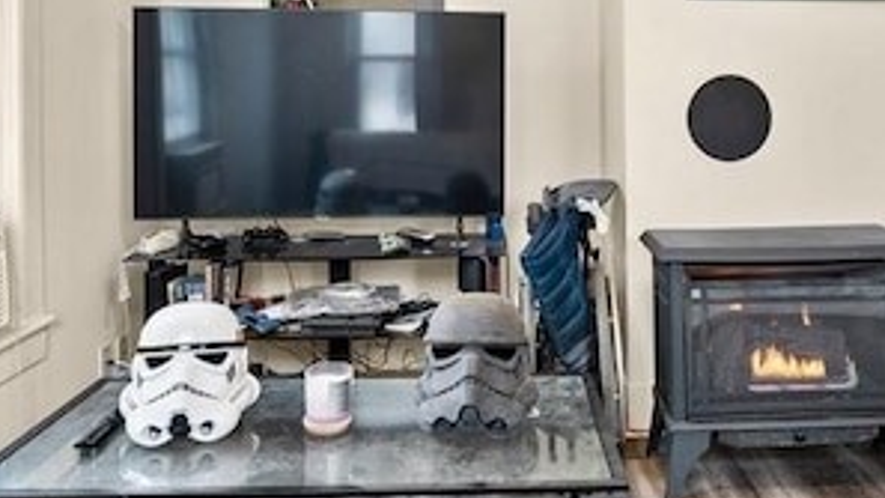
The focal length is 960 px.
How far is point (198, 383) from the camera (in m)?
1.998
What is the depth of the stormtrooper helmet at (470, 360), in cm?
206.4
